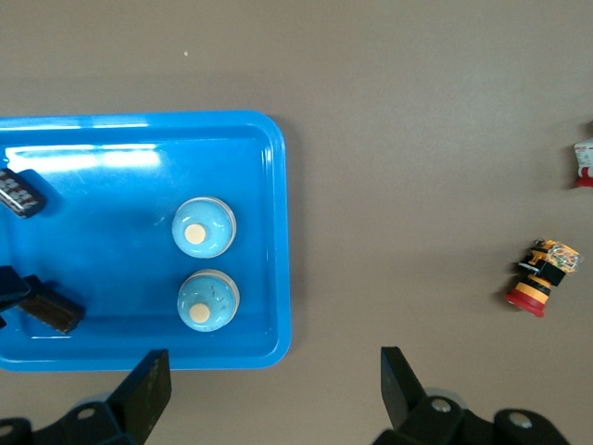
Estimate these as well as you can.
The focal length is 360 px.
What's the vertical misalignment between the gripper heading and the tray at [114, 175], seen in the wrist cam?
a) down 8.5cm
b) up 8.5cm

b) up 8.5cm

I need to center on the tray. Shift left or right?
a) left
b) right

a) left

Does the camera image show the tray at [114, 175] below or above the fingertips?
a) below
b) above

b) above

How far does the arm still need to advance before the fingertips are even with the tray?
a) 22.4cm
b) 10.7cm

a) 22.4cm

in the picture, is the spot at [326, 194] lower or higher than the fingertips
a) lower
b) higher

b) higher

